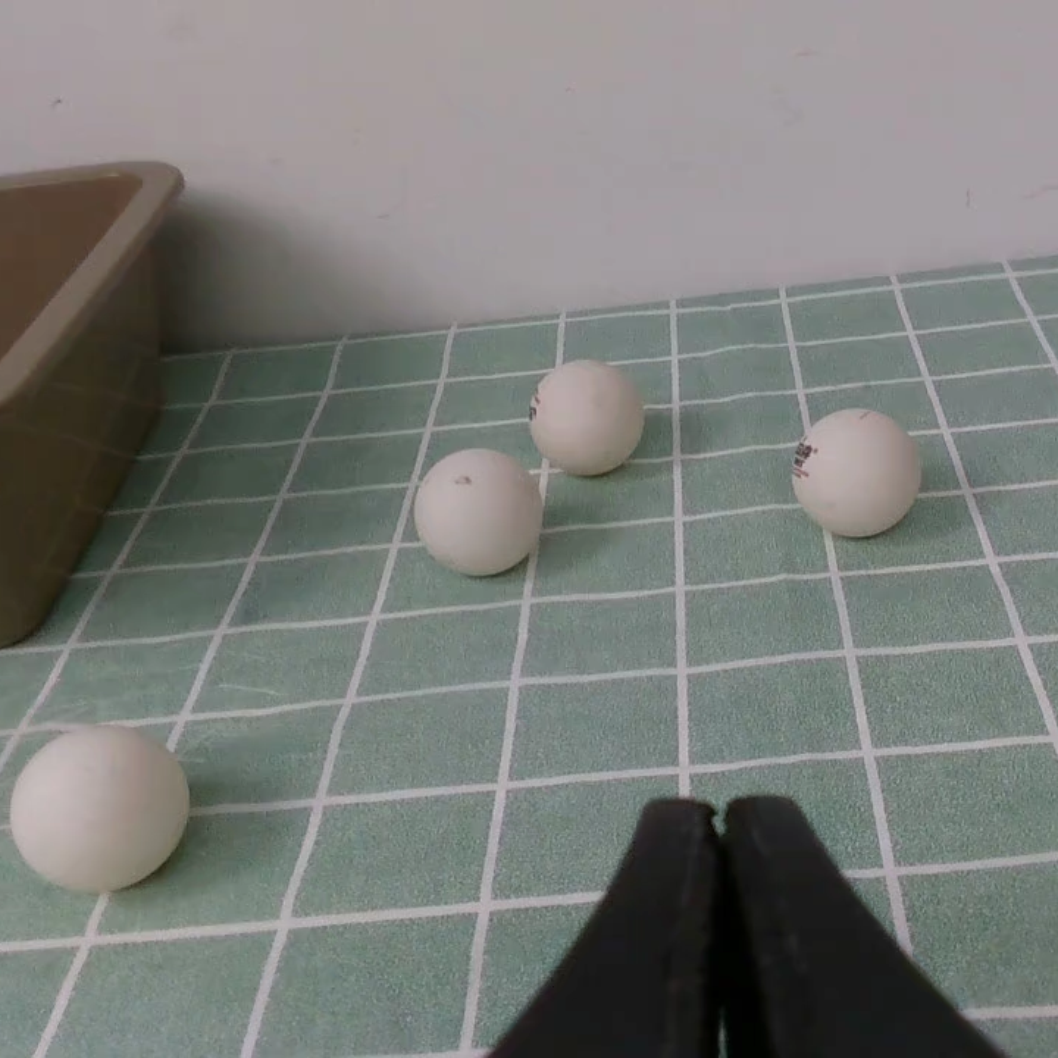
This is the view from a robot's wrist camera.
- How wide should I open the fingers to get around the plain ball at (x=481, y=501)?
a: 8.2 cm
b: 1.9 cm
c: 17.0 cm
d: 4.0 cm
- d
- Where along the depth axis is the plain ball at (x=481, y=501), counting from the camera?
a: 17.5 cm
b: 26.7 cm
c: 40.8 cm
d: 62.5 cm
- c
